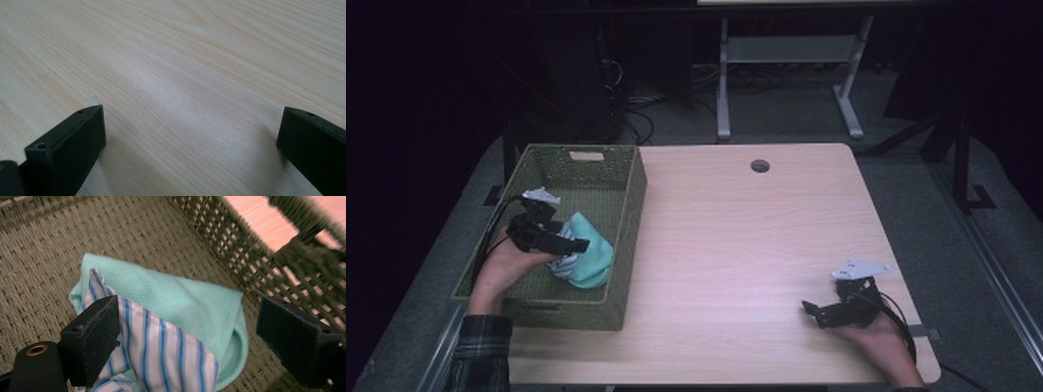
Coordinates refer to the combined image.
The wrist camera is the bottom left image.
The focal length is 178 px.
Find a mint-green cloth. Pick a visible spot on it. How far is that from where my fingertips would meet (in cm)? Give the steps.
Where the fingertips would meet: pixel (188, 305), depth ~ 11.4 cm
Mint-green cloth: pixel (176, 294), depth ~ 16.3 cm
Forward = object depth - fingertip depth = 16.3 - 11.4 = 4.9 cm
Right of the fingertips ~ -0.7 cm
Down from the fingertips ~ -0.7 cm
Straight-line distance = sqrt(forward**2 + right**2 + down**2) = sqrt(4.9**2 + (-0.7)**2 + (-0.7)**2) = 5.0 cm
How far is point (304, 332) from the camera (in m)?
0.068
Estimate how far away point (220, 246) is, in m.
0.199
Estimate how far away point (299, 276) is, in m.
0.133
